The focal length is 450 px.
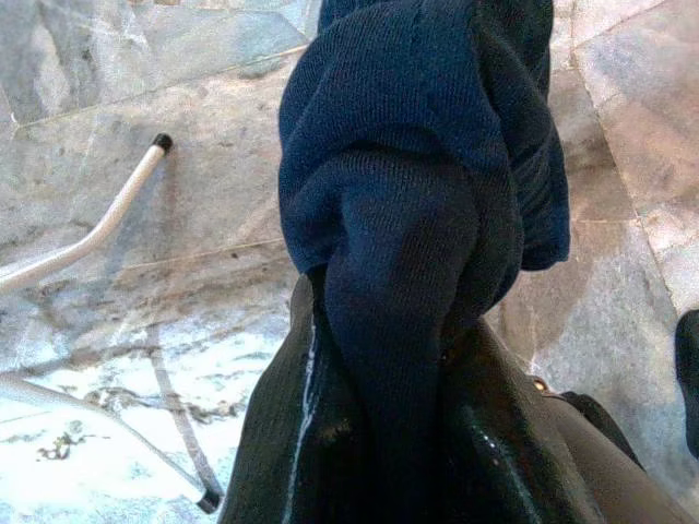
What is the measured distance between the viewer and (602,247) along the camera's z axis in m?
0.595

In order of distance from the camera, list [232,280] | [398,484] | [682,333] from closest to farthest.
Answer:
1. [398,484]
2. [682,333]
3. [232,280]

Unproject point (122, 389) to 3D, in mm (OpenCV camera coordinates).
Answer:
(-379, 211, 720)

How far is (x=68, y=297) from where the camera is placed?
76.2cm

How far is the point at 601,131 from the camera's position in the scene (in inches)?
24.07

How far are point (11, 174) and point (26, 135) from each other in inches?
3.04

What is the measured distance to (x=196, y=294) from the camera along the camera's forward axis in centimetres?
70.5

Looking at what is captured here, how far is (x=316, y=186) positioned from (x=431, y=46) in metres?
0.027

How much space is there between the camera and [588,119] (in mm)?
616

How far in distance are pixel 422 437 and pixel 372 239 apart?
2.8 cm

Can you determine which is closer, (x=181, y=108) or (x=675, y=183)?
(x=675, y=183)

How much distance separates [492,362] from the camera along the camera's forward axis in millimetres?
62

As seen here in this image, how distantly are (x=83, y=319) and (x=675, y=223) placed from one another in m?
0.921

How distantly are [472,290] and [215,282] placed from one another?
2.212 feet

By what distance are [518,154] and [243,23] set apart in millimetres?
790

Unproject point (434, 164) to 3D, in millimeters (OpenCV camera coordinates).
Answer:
(12, -14, 65)

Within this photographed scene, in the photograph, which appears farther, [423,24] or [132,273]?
[132,273]

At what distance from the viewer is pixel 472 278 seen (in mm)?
69

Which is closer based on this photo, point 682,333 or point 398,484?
point 398,484

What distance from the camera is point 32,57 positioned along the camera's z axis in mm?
830

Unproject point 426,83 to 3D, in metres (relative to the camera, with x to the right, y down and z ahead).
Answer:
(0.011, -0.026, 0.064)

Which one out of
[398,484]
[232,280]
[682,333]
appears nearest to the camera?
[398,484]

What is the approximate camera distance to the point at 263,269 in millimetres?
684
